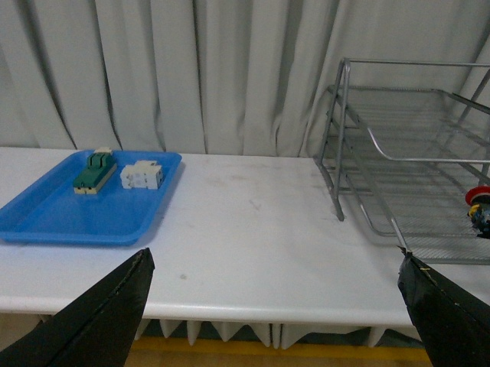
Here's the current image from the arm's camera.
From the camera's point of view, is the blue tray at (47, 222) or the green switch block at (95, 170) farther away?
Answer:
the green switch block
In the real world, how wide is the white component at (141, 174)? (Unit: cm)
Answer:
roughly 8.6 cm
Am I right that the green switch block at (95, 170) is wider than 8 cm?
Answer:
no
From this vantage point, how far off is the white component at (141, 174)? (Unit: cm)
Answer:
roughly 62.6 cm
